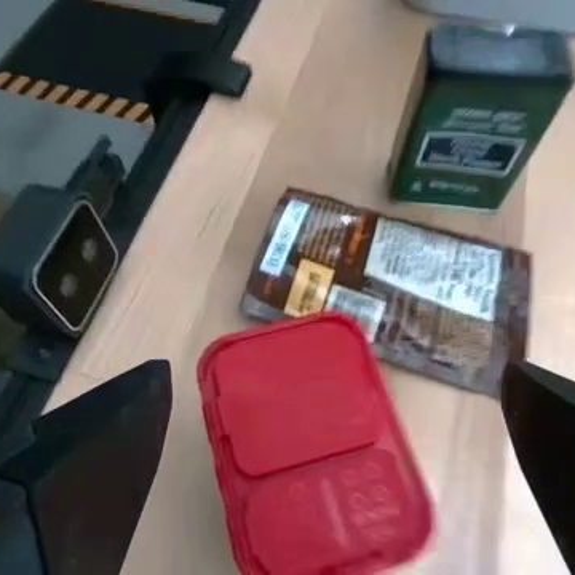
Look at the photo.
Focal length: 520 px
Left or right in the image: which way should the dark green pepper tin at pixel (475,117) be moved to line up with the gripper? Left.
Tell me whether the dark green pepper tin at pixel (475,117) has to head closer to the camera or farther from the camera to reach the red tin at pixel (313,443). Closer.
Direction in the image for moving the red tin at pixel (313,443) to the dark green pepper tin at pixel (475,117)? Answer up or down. Up.
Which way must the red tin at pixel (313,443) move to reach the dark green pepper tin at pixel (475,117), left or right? Right.
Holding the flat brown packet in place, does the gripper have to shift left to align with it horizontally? Nope.
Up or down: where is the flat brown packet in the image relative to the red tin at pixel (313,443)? Up.
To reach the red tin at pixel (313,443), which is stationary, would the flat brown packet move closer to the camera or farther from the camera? Closer.
